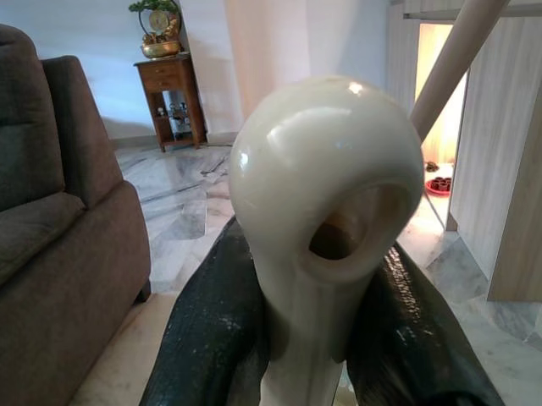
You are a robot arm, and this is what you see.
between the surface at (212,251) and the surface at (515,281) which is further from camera The surface at (515,281).
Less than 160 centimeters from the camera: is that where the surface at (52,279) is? Yep.
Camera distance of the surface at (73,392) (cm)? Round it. Around 84 centimeters.
